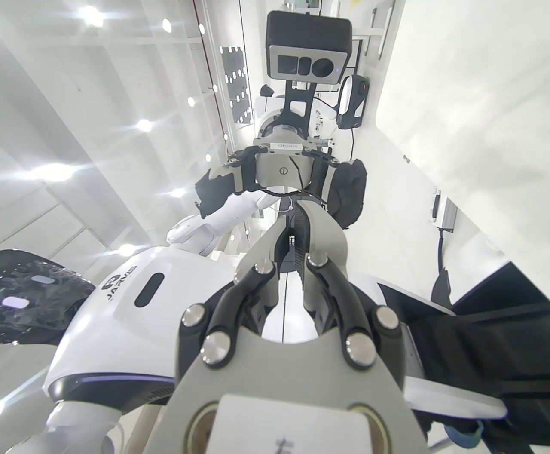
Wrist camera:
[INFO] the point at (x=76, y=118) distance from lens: 3.48 meters
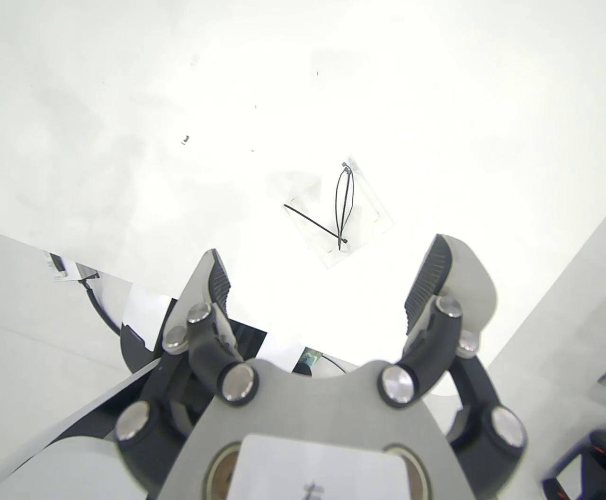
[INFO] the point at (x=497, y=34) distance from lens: 0.22 meters
